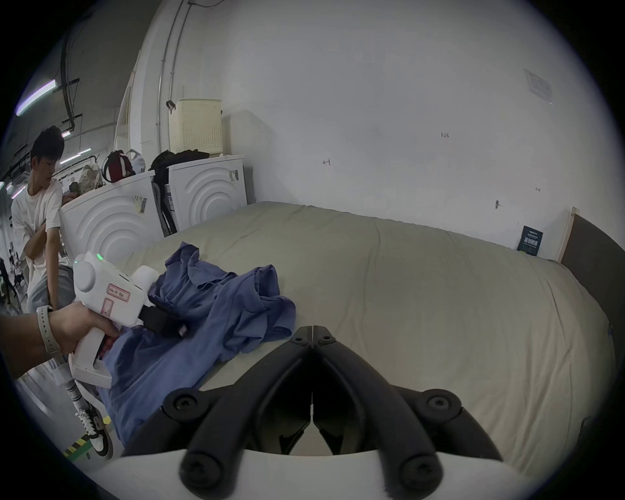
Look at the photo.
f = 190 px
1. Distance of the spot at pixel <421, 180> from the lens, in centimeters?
It's about 78.7 cm away.
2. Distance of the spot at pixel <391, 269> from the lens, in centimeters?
It's about 45.6 cm away.
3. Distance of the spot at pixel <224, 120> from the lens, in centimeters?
It's about 124.3 cm away.
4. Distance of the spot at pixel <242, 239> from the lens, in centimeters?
It's about 64.8 cm away.
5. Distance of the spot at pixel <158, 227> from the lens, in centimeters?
It's about 74.3 cm away.
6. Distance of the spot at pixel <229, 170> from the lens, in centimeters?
It's about 107.4 cm away.
